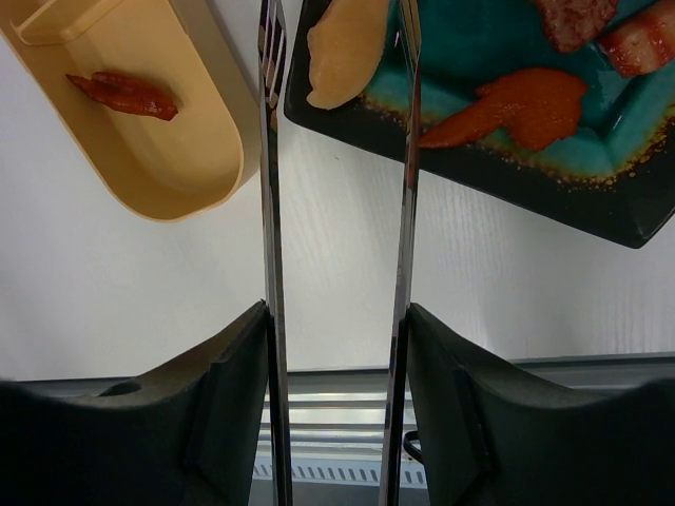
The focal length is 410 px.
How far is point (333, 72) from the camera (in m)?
0.20
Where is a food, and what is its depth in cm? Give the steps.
Location: (124, 94)
Edges: (68, 79), (176, 106)
Size in the image = sqrt((176 - 68)**2 + (106 - 79)**2) = 111 px
True size ~ 6.6 cm
Distance = focal length * true size / size in the image = 410 * 6.6 / 111 = 24.4 cm
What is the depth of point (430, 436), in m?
0.11
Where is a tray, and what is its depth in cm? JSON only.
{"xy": [179, 168], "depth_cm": 27.9}
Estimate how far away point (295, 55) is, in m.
0.21
